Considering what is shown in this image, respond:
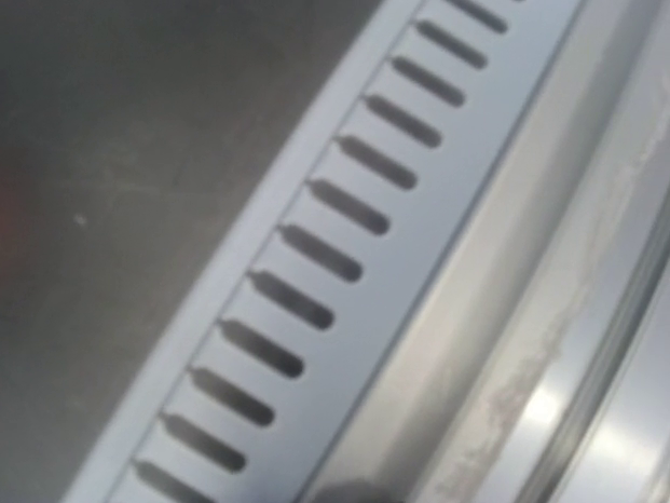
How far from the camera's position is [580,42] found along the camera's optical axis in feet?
0.390

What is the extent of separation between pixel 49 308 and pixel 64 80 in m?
0.048

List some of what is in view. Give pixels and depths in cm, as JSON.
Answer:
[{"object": "slotted metal rail", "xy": [315, 261], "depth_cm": 10.7}]

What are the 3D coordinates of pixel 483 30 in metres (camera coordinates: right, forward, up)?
(0.033, 0.117, 0.050)

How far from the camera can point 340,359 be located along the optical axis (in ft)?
0.346

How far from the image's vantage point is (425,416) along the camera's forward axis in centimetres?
10.6

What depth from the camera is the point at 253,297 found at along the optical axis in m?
0.105

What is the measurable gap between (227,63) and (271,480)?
85mm

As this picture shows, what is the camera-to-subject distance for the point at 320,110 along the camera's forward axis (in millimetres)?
111

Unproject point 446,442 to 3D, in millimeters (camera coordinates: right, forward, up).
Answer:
(22, 106, -38)

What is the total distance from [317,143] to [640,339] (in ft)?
0.272

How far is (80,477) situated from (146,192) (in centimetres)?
5.8

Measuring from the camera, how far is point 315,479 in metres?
0.102

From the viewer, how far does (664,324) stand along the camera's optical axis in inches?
4.49

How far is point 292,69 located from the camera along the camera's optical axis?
0.111 metres
